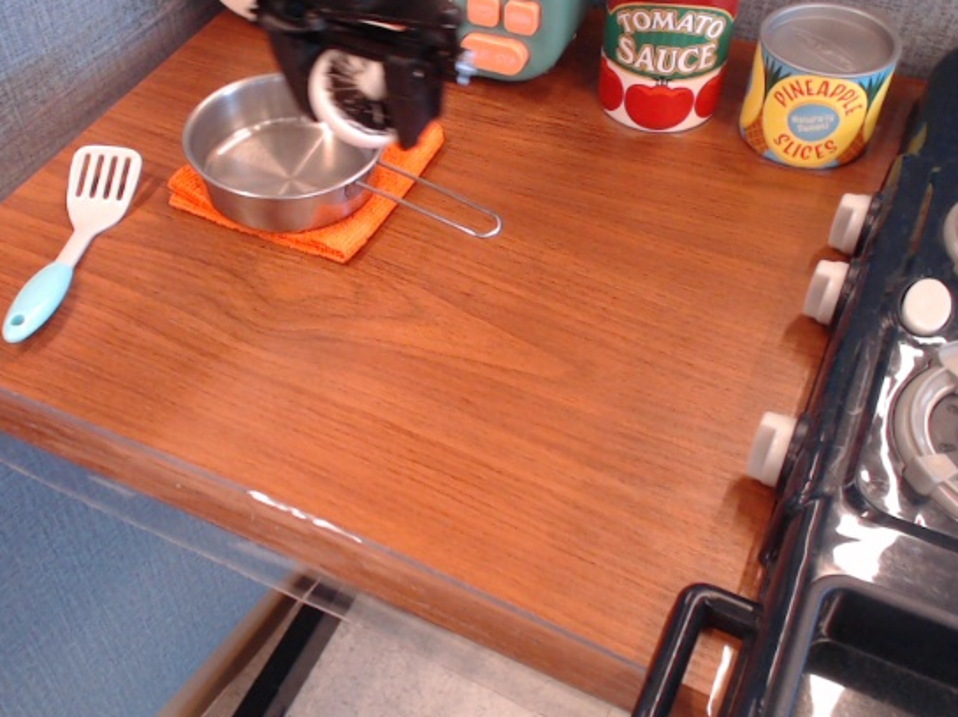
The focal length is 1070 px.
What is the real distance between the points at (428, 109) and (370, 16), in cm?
6.0
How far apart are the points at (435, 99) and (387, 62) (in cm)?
4.5
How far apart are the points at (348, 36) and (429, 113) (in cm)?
5.0
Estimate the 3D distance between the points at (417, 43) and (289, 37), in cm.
5.8
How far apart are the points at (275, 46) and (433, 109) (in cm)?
7.2
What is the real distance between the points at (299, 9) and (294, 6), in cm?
0.4
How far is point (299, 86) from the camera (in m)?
0.462
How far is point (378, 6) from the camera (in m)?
0.412
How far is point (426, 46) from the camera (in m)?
0.417
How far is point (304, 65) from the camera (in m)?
0.457
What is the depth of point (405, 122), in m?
0.444
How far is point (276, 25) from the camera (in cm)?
43.7
